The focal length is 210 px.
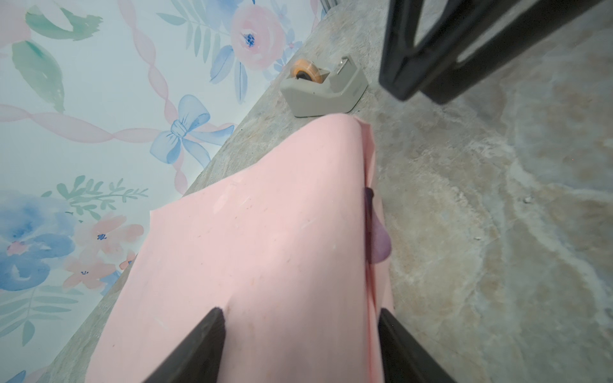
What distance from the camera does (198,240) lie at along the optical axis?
0.157 m

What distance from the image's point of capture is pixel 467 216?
0.447ft

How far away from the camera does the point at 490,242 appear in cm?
12.3

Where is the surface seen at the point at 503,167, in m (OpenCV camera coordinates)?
(0.132, -0.018, 0.139)

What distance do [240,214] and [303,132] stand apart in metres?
0.065

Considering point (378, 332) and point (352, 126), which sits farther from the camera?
point (352, 126)

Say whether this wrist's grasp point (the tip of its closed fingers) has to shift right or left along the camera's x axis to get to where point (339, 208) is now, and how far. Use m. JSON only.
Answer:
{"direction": "right", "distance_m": 0.017}

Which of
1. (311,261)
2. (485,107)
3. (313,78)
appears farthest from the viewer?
(313,78)

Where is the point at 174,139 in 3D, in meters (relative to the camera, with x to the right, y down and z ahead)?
(-0.267, -0.111, 0.451)

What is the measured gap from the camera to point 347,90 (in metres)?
0.257

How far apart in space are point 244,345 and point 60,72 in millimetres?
503

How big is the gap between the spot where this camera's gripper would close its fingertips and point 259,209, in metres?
0.062

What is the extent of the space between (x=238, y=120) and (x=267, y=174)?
43.0 centimetres

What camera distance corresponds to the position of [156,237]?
19.7 centimetres

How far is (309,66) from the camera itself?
0.915 feet

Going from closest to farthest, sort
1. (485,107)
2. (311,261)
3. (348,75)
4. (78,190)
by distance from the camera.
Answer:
(311,261) → (485,107) → (348,75) → (78,190)

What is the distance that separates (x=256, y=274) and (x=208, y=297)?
37mm

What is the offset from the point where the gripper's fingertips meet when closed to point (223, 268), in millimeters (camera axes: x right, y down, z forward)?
(-44, -12, 28)

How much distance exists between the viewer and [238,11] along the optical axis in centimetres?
47.8

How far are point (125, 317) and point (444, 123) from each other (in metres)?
0.289

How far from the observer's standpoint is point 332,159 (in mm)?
110

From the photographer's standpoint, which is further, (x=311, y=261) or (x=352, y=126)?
(x=352, y=126)

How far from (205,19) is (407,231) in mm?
542

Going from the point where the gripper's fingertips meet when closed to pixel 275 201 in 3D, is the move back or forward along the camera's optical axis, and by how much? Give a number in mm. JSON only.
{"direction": "forward", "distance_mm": 29}

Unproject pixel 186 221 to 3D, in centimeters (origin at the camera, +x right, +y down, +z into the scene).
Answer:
(-9.8, 2.0, 18.2)

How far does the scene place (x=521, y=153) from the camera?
138 millimetres

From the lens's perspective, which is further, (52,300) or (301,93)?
(52,300)
